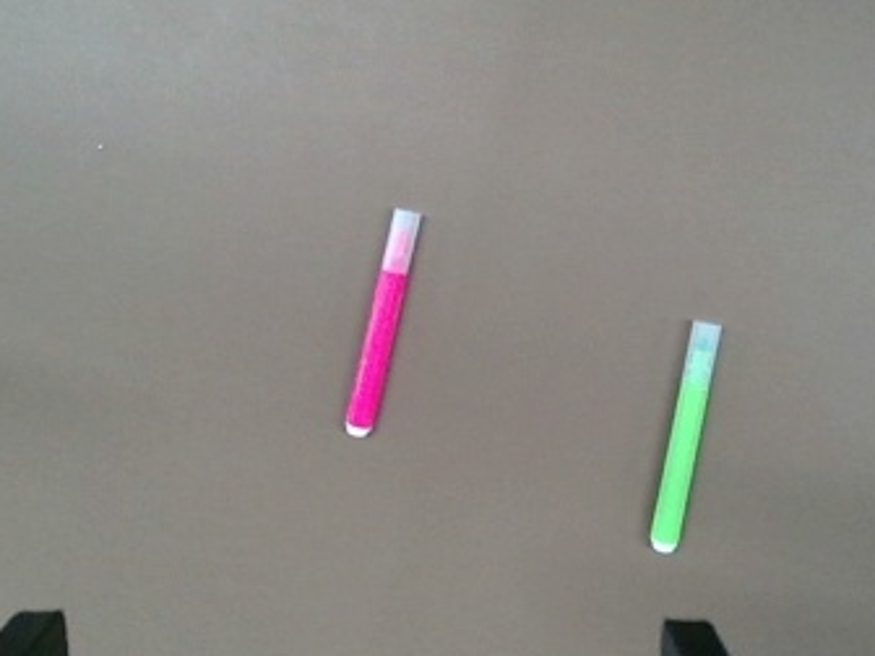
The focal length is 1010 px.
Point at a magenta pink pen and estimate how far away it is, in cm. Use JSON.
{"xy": [402, 232], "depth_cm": 57.5}
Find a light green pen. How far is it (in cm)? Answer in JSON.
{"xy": [704, 331], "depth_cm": 55.9}
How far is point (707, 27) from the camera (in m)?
0.551
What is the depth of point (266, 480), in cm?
59.7
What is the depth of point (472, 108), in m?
0.568
